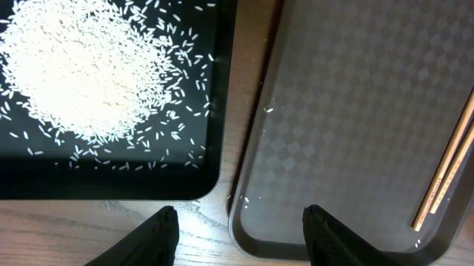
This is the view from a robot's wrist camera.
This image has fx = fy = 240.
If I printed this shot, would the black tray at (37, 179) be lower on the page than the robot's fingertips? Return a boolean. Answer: False.
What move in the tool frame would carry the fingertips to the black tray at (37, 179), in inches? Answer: Shift 6.7 in left, 2.0 in down and 3.6 in forward.
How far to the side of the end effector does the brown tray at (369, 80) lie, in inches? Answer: For the brown tray at (369, 80): 5.3 in right.
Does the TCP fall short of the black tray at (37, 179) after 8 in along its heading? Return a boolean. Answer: False
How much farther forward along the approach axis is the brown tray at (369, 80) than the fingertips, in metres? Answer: About 0.175 m along the axis.
